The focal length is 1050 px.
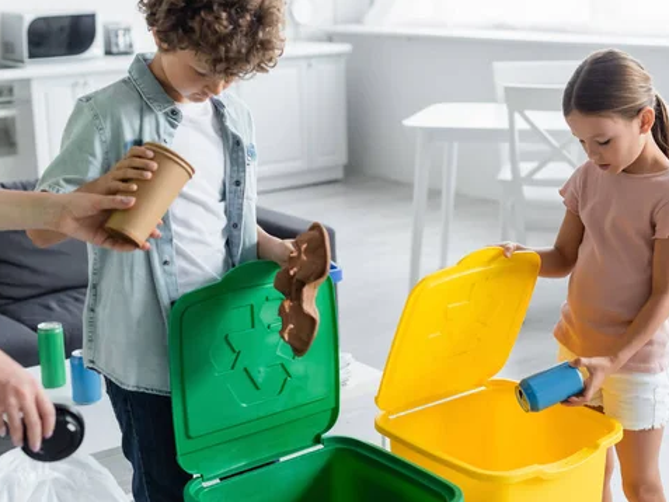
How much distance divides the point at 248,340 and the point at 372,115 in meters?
4.97

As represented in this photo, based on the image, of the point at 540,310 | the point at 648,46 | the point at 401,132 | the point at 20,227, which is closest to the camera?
the point at 20,227

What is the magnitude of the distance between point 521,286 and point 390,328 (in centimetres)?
200

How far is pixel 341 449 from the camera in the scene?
66.2 inches

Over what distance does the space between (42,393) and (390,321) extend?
111 inches

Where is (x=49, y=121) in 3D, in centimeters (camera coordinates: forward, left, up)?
(506, 136, 62)

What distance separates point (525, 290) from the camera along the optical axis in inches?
70.0

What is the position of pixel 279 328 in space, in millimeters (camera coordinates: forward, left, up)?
(1610, 84, -119)

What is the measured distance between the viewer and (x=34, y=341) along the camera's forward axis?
2732 mm

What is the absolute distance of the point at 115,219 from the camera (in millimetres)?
1364

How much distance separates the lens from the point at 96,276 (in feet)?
5.21

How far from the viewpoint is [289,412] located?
1658mm

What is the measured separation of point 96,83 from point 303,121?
53.6 inches

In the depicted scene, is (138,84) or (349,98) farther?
(349,98)

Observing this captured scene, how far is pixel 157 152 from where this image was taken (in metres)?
1.36

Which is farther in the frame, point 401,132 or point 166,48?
point 401,132

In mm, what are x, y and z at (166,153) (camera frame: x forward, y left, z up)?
(1353, 216, 125)

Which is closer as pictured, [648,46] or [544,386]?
[544,386]

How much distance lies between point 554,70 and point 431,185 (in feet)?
6.06

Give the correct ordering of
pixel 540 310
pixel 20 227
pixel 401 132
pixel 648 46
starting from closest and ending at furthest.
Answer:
pixel 20 227
pixel 540 310
pixel 648 46
pixel 401 132

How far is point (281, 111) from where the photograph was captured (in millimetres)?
5982

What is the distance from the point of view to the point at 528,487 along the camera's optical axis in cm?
154

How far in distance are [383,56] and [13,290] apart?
3.66m
